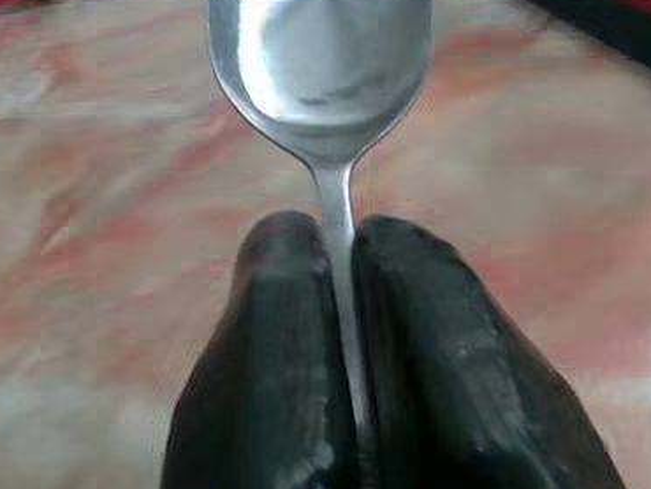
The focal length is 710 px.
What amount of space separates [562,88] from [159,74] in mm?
278

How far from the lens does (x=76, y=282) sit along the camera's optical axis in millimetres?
314

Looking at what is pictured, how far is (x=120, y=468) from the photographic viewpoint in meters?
0.229

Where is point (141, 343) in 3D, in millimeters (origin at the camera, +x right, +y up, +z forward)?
(-72, -39, 277)

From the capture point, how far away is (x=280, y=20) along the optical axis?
122 millimetres

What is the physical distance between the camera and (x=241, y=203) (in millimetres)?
354

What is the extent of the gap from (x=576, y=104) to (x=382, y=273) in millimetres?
355

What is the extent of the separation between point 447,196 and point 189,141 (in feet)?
0.536

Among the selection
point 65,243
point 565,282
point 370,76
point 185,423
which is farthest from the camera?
point 65,243

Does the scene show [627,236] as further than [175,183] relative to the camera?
No

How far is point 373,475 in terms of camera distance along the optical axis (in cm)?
7.3

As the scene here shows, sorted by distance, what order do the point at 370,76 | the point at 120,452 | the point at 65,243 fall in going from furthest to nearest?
1. the point at 65,243
2. the point at 120,452
3. the point at 370,76

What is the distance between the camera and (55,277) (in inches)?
12.59

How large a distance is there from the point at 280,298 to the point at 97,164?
1.194 feet

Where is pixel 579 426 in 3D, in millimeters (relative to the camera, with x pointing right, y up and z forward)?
(22, -16, 66)

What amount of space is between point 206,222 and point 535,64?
0.240 m

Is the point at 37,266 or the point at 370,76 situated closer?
the point at 370,76

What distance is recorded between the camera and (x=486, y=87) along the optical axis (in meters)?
0.428

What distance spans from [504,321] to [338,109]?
59 mm

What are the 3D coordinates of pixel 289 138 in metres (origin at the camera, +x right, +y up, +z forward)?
(-0.006, 0.018, 0.120)

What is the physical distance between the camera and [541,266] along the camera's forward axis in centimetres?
29.0

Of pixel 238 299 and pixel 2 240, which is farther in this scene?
pixel 2 240

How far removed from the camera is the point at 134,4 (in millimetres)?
758
